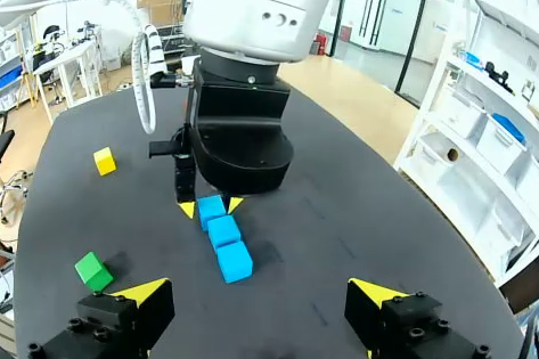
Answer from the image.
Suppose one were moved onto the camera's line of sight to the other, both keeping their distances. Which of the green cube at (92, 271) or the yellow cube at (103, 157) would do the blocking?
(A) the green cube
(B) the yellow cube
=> A
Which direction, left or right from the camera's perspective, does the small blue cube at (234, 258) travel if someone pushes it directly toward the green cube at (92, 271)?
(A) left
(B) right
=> A
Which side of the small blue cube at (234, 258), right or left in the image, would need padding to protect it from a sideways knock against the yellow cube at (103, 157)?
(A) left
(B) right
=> A
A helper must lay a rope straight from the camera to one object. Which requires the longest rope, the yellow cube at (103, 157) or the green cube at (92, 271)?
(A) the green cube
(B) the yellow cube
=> B
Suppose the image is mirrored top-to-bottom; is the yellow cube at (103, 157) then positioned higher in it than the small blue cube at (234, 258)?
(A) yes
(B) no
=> B
